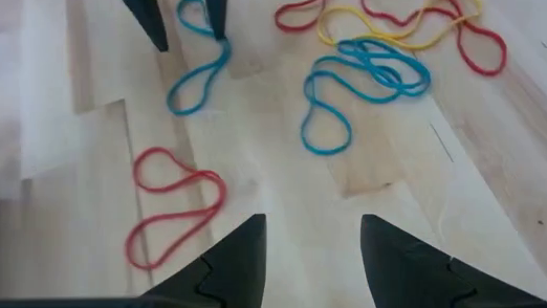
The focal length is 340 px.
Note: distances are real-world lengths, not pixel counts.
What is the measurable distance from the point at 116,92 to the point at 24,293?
159 mm

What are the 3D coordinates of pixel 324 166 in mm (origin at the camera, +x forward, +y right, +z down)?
(231, 35, 8)

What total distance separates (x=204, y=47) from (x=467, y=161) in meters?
0.22

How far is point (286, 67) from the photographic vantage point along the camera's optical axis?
273 mm

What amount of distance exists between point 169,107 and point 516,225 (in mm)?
252

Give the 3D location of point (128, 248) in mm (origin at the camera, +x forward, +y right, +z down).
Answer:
(222, -95, 62)

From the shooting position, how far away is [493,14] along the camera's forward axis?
10.65 inches

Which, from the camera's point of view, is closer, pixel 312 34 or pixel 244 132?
pixel 244 132

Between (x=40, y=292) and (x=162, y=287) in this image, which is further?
(x=40, y=292)

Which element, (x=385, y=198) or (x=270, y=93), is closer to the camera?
(x=385, y=198)

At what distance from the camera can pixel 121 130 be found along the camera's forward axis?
0.27 m

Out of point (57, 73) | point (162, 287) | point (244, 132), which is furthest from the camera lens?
point (57, 73)

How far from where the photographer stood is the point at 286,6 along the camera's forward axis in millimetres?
303

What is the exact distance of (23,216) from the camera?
0.24 metres

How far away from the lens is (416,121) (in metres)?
0.24

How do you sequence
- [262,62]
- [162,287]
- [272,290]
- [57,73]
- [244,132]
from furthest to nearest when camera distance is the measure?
[57,73] > [262,62] > [244,132] > [272,290] > [162,287]

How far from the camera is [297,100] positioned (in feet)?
0.85

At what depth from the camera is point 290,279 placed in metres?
0.20

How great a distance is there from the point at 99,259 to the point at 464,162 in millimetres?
248

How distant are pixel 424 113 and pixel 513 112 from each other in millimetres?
60

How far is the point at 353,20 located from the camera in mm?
286

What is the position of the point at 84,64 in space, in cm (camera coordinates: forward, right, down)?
(30.4, -16.5, -7.8)

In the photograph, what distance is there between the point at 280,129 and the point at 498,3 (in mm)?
208
